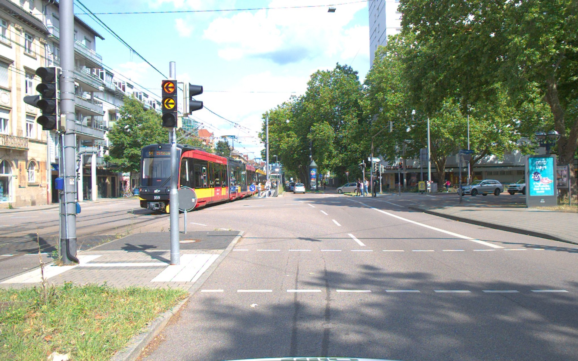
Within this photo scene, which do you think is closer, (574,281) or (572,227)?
(574,281)

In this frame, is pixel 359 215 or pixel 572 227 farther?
pixel 359 215

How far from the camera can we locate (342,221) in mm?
19299

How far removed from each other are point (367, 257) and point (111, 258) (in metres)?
4.99

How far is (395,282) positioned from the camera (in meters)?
7.37

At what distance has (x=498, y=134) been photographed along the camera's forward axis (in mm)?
60970

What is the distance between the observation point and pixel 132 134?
215 feet

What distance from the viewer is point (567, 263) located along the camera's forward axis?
8.95 m

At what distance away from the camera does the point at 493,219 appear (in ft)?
58.3

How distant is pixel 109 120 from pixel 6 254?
221 feet

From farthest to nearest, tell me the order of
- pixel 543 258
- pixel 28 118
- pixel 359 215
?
1. pixel 28 118
2. pixel 359 215
3. pixel 543 258

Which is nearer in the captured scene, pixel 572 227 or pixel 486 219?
pixel 572 227

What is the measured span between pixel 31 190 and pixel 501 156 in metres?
56.6

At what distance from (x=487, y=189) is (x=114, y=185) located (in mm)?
54586

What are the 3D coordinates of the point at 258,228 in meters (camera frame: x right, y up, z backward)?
(-1.19, -1.62, -16.32)

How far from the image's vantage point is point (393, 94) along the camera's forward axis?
6101 centimetres

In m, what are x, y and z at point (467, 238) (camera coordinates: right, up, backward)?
(4.69, -1.56, -13.07)

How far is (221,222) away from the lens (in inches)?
754

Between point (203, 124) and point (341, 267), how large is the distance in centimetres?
4224

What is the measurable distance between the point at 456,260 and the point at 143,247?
6795 millimetres

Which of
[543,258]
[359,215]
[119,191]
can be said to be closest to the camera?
[543,258]

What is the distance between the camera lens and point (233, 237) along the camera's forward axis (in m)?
12.7

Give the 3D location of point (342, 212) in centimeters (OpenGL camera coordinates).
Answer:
(244, -169, -2451)
